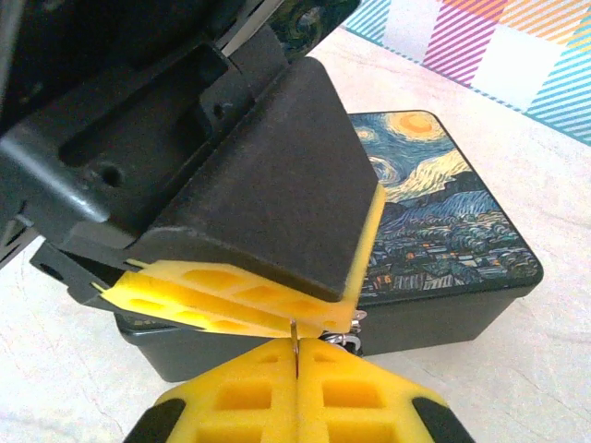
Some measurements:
What's farther from the viewpoint: point (313,37) or point (367,204)? Answer in a sentence. -> Point (313,37), it's more distant.
What's farther from the viewpoint: point (437,88) or point (166,115)? Answer in a sentence. -> Point (437,88), it's more distant.
What's farther from the viewpoint: point (61,348) or point (276,129)? Answer in a sentence. -> Point (61,348), it's more distant.
i need the depth for point (234,407)
Answer in a sentence. -> Point (234,407) sits about 7.3 centimeters away.
